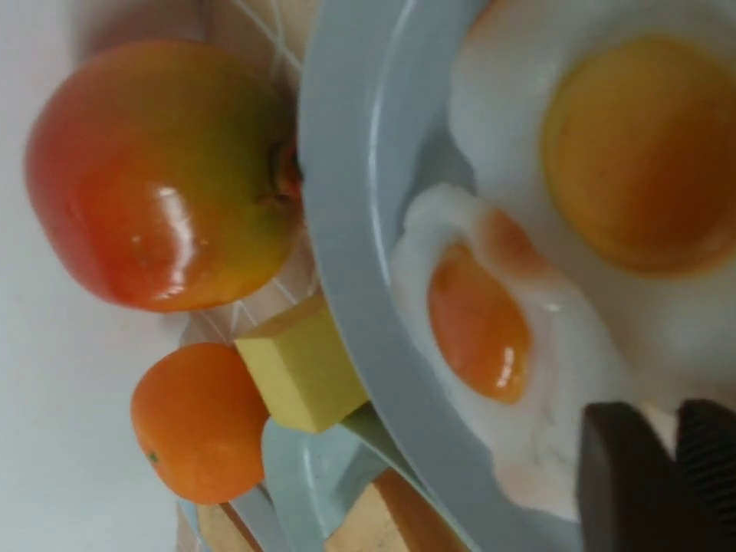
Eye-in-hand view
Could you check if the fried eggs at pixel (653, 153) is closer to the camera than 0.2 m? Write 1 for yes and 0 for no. 1
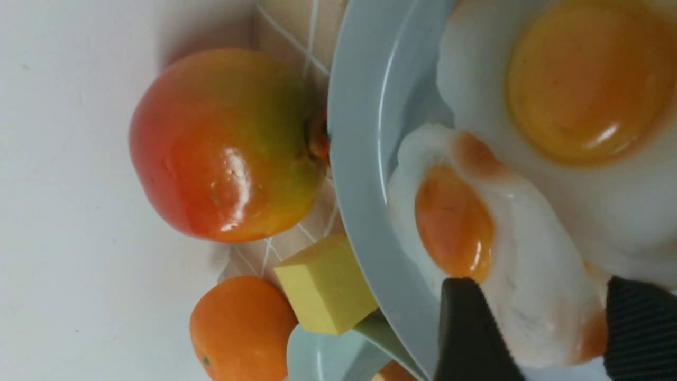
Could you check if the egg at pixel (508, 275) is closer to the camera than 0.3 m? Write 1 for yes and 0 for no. 1
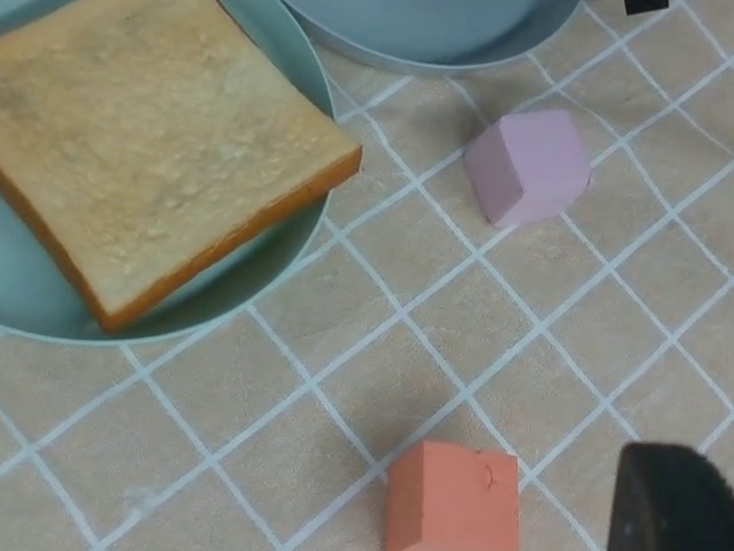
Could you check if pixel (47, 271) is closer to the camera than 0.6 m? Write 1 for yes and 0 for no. 1
